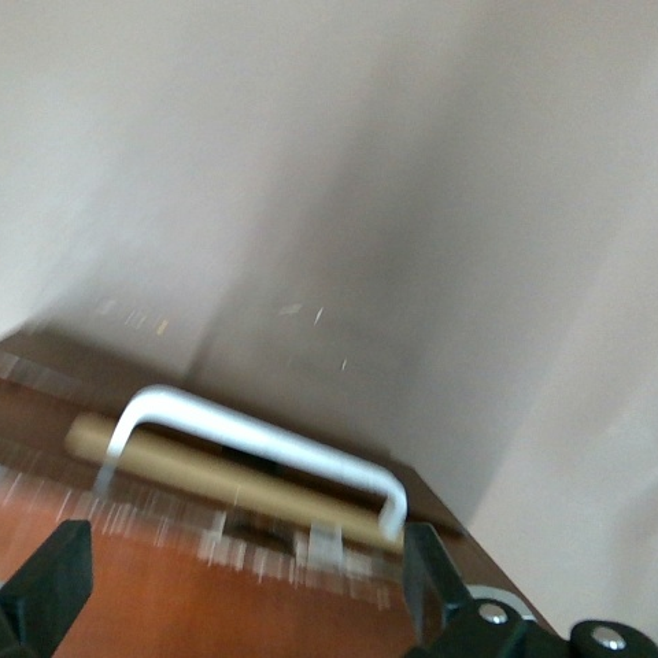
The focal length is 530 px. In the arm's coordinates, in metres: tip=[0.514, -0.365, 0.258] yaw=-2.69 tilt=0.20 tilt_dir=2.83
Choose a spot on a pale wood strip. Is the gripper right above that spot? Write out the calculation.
Pale wood strip: pixel (184, 468)
Where the gripper would land: (219, 339)
Offset right in the picture ≈ -0.024 m
Offset up in the picture ≈ -0.022 m
Picture right, in the arm's axes = (cos(yaw), sin(yaw)) = (cos(-2.69), sin(-2.69)) = (-0.900, -0.436)
Picture up, in the arm's axes = (-sin(yaw), cos(yaw)) = (0.436, -0.900)
Move = offset right × picture right + offset up × picture up = -0.024 × (-0.900, -0.436) + (-0.022) × (0.436, -0.900) = (0.012, 0.030) m
New position = tip + move = (0.514, -0.365) + (0.012, 0.030) = (0.526, -0.335) m
Length of the move = √(0.012² + 0.030²) = 0.032 m
Lined up (within 0.02 m)? 0.032 ≥ 0.02, so no
